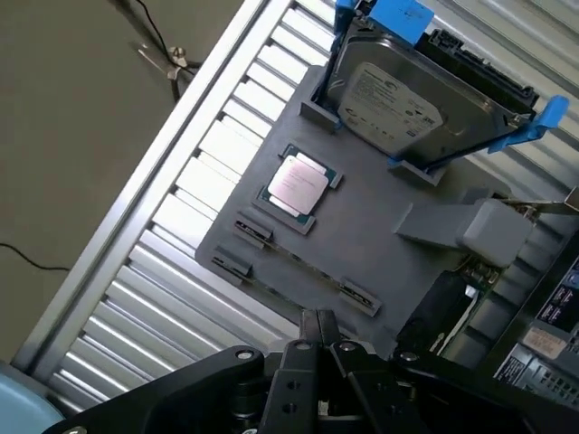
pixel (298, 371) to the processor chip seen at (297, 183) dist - 8.9 in
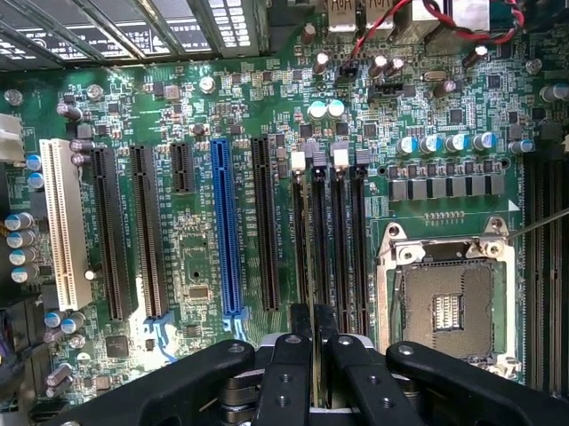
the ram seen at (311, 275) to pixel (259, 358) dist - 3.1 in
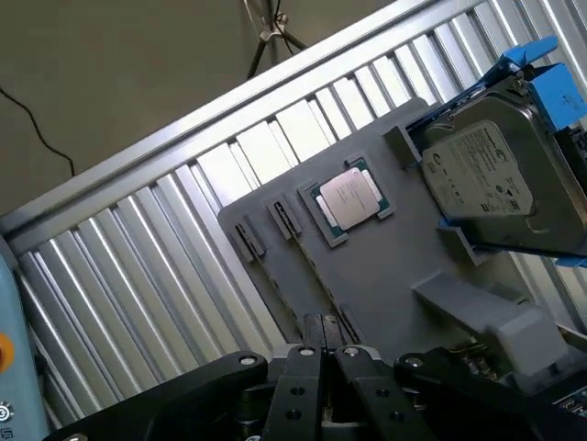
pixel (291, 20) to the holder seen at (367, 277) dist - 41.7 in
